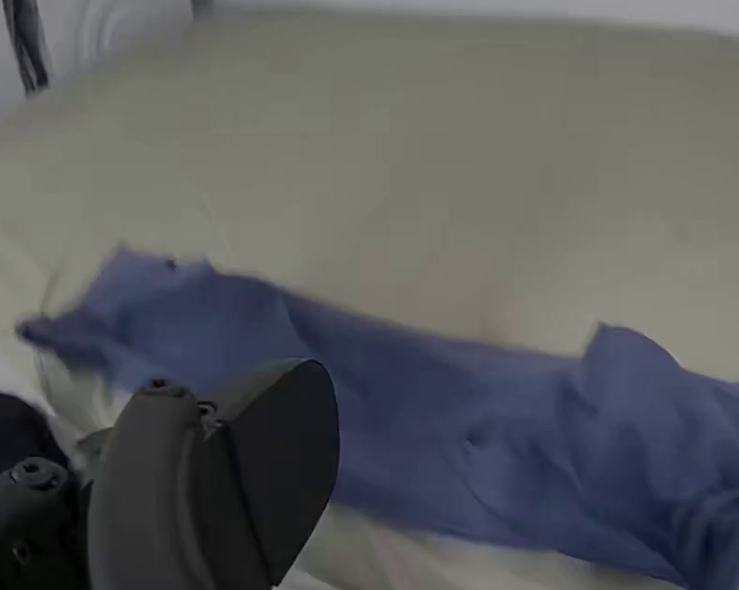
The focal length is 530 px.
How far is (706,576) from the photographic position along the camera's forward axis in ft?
0.672

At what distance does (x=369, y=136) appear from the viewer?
0.715m

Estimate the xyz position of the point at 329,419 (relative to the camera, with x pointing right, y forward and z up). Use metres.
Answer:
(-0.008, 0.101, -0.023)

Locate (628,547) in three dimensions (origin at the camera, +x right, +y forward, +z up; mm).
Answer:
(118, 242, -141)

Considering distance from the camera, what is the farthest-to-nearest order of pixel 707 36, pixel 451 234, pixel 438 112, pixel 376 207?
pixel 707 36, pixel 438 112, pixel 376 207, pixel 451 234

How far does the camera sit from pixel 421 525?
0.325 m

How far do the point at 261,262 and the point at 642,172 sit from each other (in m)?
0.438

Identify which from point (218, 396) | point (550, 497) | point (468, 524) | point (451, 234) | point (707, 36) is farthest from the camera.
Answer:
point (707, 36)

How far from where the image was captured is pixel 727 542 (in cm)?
20.1

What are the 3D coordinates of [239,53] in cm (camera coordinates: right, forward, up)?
(-32.4, 111.6, 50.9)

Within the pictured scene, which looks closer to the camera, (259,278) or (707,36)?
(259,278)

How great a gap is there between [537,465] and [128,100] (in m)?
1.019

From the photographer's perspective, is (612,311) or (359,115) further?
(359,115)

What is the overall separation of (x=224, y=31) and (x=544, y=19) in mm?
846

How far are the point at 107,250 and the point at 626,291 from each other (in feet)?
1.862

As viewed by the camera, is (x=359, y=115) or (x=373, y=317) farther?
(x=359, y=115)

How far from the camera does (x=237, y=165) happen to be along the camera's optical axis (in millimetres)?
713

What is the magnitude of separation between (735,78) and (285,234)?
757mm

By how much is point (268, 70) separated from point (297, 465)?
1028mm

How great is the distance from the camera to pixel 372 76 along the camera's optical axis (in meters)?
0.890

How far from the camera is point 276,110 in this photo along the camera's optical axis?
832 mm

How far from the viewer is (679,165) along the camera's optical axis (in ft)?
1.758

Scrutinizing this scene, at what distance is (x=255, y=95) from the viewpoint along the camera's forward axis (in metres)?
0.899
